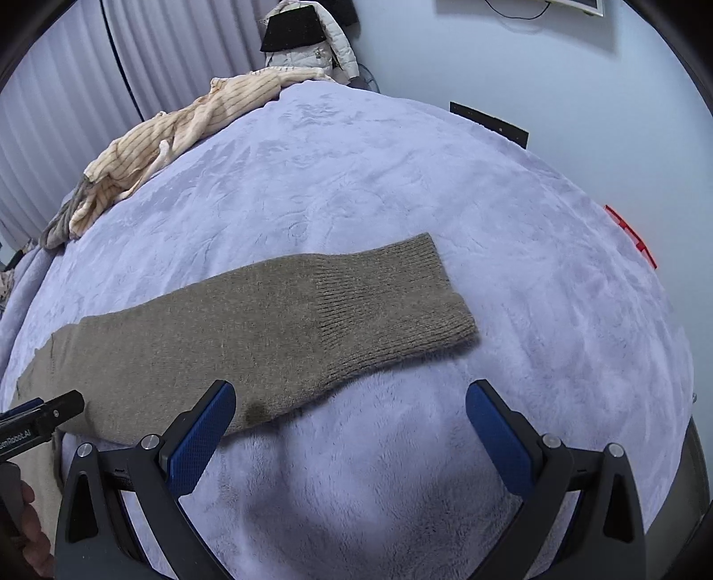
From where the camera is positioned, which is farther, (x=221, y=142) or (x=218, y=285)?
(x=221, y=142)

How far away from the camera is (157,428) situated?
12.9 centimetres

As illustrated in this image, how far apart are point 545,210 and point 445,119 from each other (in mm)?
224

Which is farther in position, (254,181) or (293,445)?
(254,181)

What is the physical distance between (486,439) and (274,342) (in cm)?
11.7

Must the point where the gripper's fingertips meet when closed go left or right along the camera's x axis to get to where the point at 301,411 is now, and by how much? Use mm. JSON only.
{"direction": "left", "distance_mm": 24}

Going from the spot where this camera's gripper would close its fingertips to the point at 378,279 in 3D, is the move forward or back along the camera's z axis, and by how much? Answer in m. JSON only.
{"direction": "forward", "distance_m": 0.026}

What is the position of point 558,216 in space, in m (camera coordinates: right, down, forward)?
(0.152, -0.064, 0.149)

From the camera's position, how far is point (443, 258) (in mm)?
151

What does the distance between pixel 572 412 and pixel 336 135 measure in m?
0.322

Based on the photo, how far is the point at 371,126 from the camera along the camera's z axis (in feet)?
0.865

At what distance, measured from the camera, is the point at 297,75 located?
0.478 metres

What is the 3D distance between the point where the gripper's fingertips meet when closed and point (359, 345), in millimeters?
17

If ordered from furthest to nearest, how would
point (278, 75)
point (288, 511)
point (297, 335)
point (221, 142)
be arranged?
point (278, 75)
point (221, 142)
point (297, 335)
point (288, 511)

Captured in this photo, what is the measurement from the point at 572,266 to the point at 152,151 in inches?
26.81

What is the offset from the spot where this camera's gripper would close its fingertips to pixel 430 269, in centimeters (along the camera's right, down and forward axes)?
(4.5, -5.7, 2.0)

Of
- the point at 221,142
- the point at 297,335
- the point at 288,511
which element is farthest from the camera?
the point at 221,142

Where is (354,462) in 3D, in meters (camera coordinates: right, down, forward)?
(0.002, 0.070, 0.108)

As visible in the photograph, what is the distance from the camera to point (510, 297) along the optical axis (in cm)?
12.7

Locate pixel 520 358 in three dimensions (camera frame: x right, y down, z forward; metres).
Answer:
(0.082, 0.026, 0.110)

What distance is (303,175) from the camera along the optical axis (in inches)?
9.25

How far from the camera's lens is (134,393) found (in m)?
0.150

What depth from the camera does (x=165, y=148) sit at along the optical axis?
15.23 inches

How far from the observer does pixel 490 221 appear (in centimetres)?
15.6

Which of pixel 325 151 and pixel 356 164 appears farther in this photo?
pixel 325 151

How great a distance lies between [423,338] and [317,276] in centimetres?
7.5

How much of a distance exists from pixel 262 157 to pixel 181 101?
155.7 centimetres
